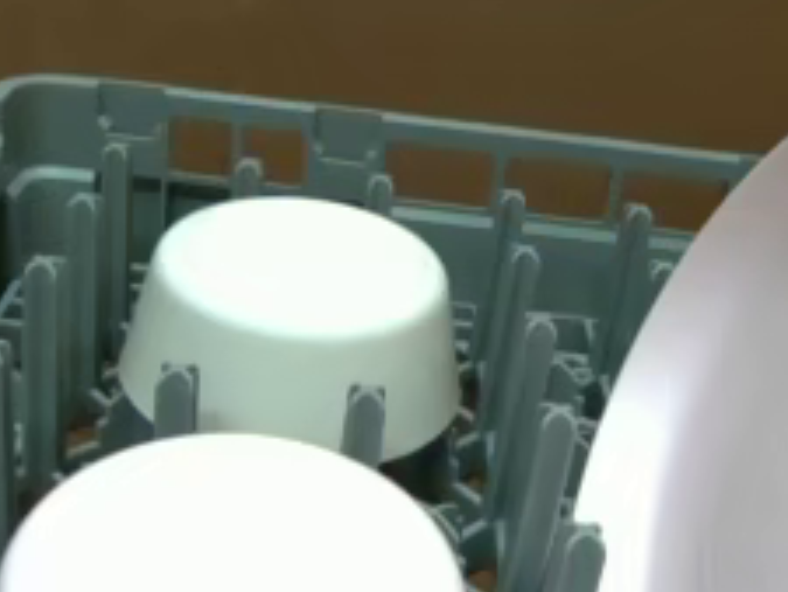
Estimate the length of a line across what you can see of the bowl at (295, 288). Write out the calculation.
Real size: about 10.1 cm
Opposite edges: (141, 296), (452, 344)
Apparent size = sqrt((452 - 141)^2 + (344 - 296)^2) = 315 px
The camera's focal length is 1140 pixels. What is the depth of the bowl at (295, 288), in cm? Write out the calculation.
Depth = focal length * real size / apparent size = 1140 * 10.1 / 315 = 36.6 cm
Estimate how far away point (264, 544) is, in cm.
24.5
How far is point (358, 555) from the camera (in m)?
0.246
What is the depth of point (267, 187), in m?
0.496
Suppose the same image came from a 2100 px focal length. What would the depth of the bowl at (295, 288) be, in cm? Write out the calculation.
Depth = focal length * real size / apparent size = 2100 * 10.1 / 315 = 67.3 cm
